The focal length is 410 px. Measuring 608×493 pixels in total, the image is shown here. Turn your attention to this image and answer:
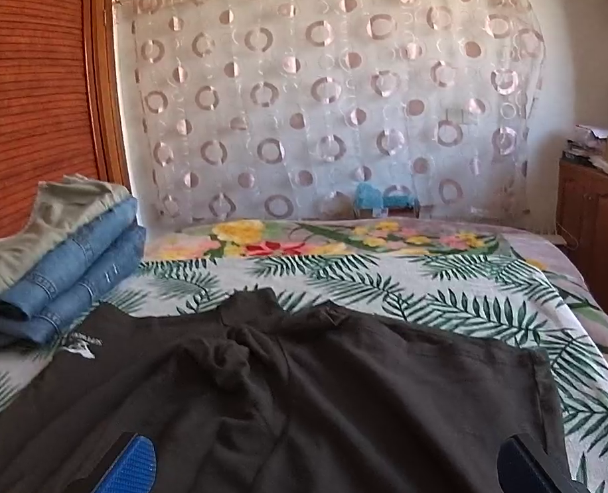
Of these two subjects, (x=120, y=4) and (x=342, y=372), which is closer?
(x=342, y=372)

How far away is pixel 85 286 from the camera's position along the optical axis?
13.72 inches

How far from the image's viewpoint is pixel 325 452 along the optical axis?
0.524 feet

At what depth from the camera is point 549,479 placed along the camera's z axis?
2.97 inches

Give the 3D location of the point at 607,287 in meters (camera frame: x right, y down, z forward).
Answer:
(1.305, 0.115, 1.461)

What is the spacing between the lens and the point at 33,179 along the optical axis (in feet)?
3.399

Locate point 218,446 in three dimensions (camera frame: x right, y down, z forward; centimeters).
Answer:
(-4.0, 8.9, 17.1)

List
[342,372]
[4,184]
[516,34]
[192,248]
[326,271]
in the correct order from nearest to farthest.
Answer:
[342,372] < [326,271] < [4,184] < [192,248] < [516,34]

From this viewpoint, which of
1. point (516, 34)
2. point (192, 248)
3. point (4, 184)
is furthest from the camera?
point (516, 34)

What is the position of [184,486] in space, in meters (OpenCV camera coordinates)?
(-0.052, 0.099, 0.150)

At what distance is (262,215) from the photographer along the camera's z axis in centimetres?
232.6

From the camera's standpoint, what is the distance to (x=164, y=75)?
217.1cm

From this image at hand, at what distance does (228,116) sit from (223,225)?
884mm

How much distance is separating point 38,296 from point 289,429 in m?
0.245

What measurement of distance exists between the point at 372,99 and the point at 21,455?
214.4 cm

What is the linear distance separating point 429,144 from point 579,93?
0.915 metres

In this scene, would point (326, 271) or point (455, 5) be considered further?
point (455, 5)

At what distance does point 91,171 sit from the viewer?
133.2 cm

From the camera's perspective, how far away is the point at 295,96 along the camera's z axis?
2115mm

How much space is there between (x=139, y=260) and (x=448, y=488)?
0.404 m

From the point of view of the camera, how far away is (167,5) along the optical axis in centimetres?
203.8

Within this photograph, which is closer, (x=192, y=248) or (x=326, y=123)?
(x=192, y=248)

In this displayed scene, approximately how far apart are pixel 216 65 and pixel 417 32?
3.471 feet
